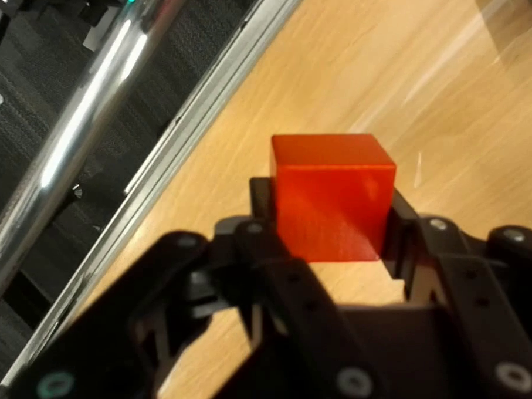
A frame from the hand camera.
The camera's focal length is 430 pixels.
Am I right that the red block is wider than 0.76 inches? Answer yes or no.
Yes
